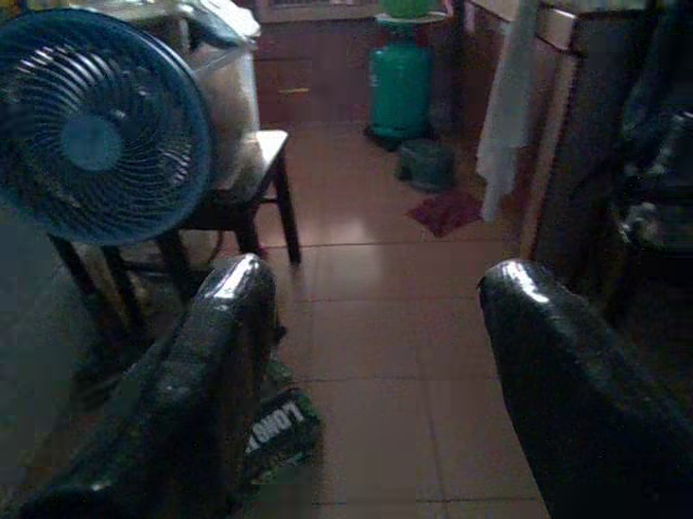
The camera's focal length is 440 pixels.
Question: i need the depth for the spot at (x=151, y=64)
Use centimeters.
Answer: about 44.6 centimeters

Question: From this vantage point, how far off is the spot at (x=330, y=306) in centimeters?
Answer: about 112.5 centimeters

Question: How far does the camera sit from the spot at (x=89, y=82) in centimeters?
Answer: about 43.9 centimeters

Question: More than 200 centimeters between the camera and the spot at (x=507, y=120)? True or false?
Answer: false

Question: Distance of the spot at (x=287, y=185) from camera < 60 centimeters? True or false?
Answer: false

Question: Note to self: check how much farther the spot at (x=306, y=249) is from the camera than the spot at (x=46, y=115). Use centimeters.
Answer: about 88.0 centimeters

